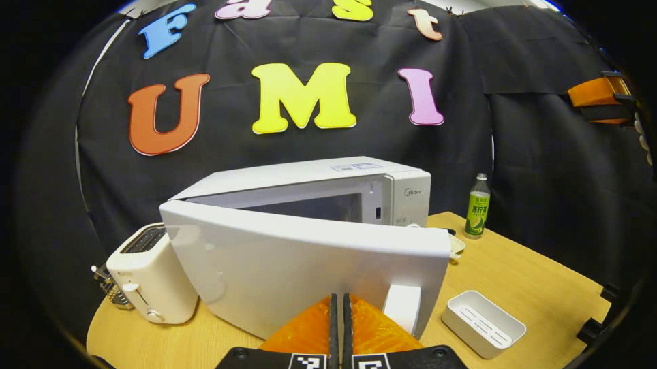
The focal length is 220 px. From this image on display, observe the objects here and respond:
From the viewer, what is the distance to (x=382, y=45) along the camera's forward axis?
715mm

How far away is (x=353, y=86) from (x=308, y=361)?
0.828 metres

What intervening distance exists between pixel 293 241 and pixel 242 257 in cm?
6.2

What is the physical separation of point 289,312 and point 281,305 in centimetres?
1.2

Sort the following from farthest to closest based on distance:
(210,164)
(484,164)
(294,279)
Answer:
(484,164) → (210,164) → (294,279)

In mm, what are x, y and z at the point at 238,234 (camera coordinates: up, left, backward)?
(-44, 73, -160)

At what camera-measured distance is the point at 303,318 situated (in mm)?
101

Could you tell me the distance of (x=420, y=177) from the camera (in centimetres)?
31.0

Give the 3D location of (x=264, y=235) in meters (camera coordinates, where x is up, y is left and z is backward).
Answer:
(-0.041, 0.047, -0.148)

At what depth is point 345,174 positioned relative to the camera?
1.067ft

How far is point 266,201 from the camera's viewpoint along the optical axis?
0.943 feet

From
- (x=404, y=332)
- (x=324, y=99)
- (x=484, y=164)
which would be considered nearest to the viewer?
(x=404, y=332)

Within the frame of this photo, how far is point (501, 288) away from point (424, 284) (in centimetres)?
37.0

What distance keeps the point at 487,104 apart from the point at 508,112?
132mm

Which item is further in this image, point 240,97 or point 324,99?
point 324,99

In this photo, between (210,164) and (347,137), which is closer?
(210,164)

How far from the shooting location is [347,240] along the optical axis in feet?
0.422

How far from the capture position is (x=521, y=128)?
0.630 meters

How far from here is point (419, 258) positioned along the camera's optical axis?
113 millimetres

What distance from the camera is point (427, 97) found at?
74.6 centimetres

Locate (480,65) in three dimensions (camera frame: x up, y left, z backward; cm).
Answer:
(65.7, -67.1, -66.8)

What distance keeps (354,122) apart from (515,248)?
0.698m

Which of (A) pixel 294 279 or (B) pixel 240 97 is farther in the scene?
(B) pixel 240 97
